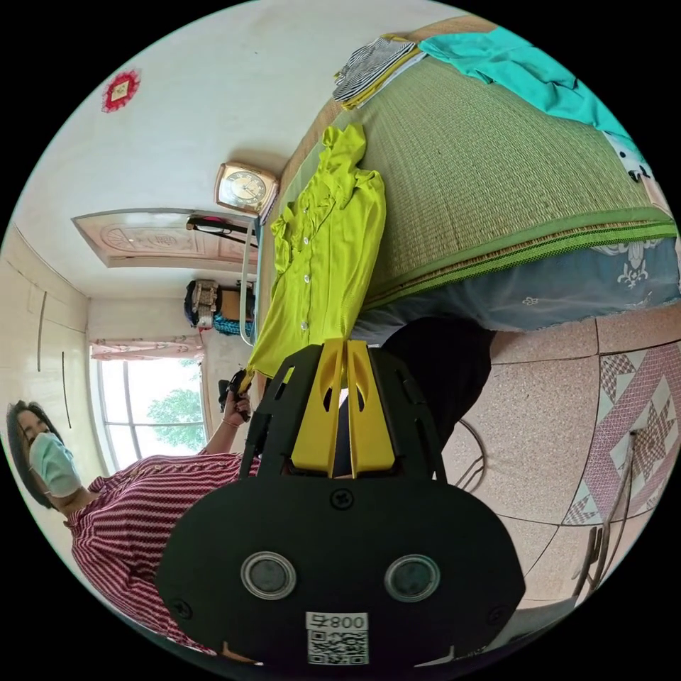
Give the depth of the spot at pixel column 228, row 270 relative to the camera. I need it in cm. 204.0 cm.
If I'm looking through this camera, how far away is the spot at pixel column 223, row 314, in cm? 232.3 cm.
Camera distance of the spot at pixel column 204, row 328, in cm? 262.2 cm.
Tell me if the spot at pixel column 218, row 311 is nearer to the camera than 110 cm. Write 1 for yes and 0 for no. 0
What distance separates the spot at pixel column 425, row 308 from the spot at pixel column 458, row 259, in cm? 9.7 cm.
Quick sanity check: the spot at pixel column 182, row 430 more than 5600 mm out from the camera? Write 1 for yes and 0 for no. 0
